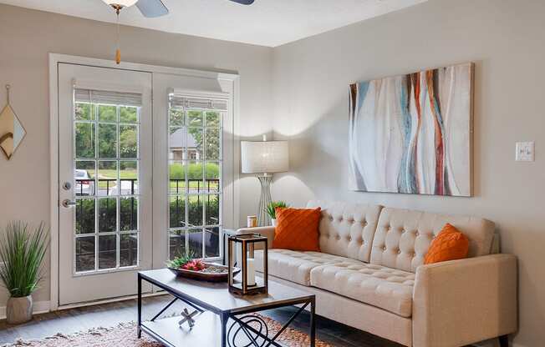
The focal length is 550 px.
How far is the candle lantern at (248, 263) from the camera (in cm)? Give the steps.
Edges: (247, 233), (247, 295)
Actual size ≈ 35.1 cm
Apparent size = 295 − 233 = 62 px
Distance = focal length × actual size ÷ apparent size = 550 × 35.1 ÷ 62 = 311.4 cm
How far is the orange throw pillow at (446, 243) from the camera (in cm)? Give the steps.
Edges: (424, 255), (468, 255)
Actual size ≈ 26.8 cm
Apparent size = 468 − 424 = 44 px
Distance = focal length × actual size ÷ apparent size = 550 × 26.8 ÷ 44 = 335.0 cm
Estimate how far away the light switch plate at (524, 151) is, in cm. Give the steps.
Edges: (524, 141), (524, 161)
Actual size ≈ 12.7 cm
Apparent size = 161 − 141 = 20 px
Distance = focal length × actual size ÷ apparent size = 550 × 12.7 ÷ 20 = 349.2 cm
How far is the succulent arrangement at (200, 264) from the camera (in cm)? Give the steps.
Edges: (168, 263), (226, 269)
Actual size ≈ 37.7 cm
Apparent size = √((226 − 168)² + (269 − 263)²) = 58 px
Distance = focal length × actual size ÷ apparent size = 550 × 37.7 ÷ 58 = 357.5 cm
